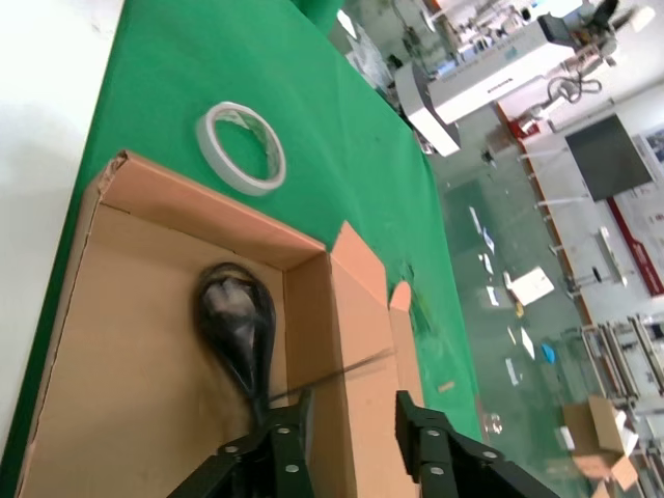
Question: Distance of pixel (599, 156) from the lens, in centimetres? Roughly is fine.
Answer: That's 693 centimetres.

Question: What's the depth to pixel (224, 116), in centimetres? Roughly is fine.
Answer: Pixel (224, 116) sits about 38 centimetres away.

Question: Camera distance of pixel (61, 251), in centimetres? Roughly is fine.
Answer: 23 centimetres, roughly.

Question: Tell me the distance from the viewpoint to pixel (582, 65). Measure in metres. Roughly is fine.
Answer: It's 2.61 metres away.

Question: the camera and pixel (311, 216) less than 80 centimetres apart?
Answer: Yes.

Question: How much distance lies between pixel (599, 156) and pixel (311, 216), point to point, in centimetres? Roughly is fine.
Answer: Around 811 centimetres.

